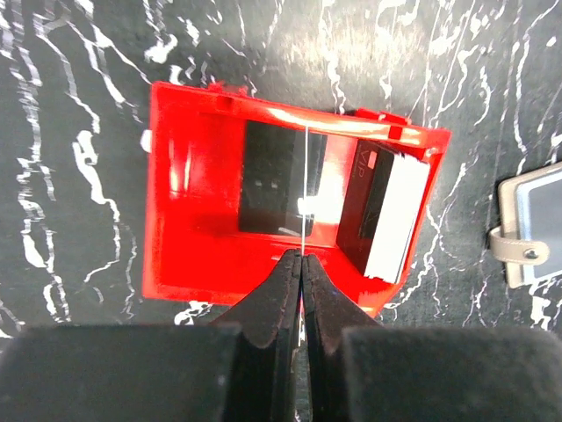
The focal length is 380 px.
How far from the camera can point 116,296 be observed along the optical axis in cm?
31.3

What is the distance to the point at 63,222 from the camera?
0.288 metres

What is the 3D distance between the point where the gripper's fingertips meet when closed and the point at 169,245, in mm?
105

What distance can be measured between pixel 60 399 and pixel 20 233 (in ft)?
1.021

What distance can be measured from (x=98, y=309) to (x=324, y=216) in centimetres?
19.8

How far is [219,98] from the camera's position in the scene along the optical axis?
0.186 m

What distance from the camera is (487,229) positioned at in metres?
0.307

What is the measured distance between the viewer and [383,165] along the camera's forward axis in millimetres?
237

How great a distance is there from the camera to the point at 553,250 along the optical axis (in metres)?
0.303

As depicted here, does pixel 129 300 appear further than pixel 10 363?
Yes

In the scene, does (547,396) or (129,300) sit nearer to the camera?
(547,396)

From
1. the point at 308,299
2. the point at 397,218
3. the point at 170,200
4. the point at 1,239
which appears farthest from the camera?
the point at 1,239

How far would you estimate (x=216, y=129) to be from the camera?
26.6 cm

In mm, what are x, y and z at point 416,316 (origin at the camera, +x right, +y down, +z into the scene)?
(123, 95, 335)

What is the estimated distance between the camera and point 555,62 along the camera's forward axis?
0.859 ft

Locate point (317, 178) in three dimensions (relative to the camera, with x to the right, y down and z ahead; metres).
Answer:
(0.028, -0.024, 0.285)

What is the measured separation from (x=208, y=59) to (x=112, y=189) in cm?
11.5

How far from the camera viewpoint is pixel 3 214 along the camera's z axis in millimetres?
284

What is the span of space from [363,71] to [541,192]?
17.0 cm

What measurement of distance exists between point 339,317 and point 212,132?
209 millimetres

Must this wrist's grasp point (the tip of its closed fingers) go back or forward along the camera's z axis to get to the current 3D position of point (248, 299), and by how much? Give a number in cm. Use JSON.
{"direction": "back", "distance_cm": 5.2}

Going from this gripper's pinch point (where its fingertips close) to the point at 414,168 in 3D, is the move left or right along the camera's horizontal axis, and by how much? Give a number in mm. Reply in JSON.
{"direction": "right", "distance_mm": 74}

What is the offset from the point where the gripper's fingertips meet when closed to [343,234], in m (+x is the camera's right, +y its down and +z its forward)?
(0.041, -0.001, 0.141)

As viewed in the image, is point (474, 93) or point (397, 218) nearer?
point (397, 218)

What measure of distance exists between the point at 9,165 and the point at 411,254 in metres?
0.283

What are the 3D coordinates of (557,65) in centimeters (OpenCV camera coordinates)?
(20.2, -10.7, 26.3)

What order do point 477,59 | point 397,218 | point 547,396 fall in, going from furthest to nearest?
point 477,59
point 397,218
point 547,396
